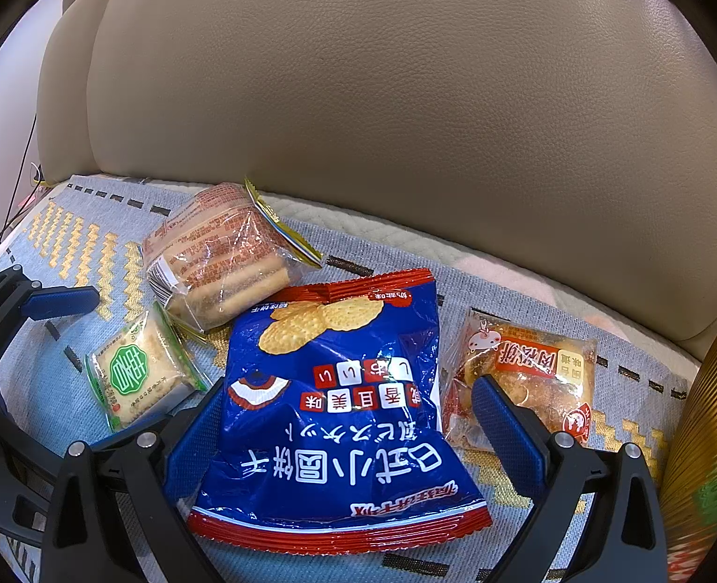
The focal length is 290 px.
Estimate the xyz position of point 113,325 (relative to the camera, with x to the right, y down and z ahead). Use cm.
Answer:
(-19.8, 2.7, 16.9)

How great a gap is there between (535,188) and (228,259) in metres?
0.206

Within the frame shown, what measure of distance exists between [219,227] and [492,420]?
178mm

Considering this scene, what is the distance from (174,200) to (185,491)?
28.2 cm

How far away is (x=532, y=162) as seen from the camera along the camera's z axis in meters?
0.150

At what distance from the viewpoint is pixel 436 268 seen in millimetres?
199

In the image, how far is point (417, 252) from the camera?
0.699 ft

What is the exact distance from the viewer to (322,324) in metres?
0.143

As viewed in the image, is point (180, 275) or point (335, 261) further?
point (335, 261)

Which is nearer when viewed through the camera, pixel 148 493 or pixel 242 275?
pixel 148 493

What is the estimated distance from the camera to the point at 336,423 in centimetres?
11.0

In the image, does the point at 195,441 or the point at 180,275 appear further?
the point at 180,275

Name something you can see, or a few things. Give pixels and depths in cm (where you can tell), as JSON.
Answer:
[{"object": "blue-and-red round-biscuit bag", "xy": [339, 408]}, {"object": "gold ribbed container", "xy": [699, 441]}, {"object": "beige leather sofa backrest", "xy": [399, 108]}, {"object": "orange pastry packet", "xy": [526, 380]}, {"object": "small green-labelled cracker packet", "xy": [139, 366], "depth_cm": 13.1}, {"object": "clear sandwich-biscuit pack", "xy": [221, 258]}]

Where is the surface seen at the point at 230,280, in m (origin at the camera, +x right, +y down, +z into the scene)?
(-0.075, -0.007, 0.158)

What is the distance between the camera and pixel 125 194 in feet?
0.857

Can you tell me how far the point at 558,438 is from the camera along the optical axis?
6.1 centimetres

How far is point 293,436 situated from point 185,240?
0.135m

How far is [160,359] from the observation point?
13.7cm
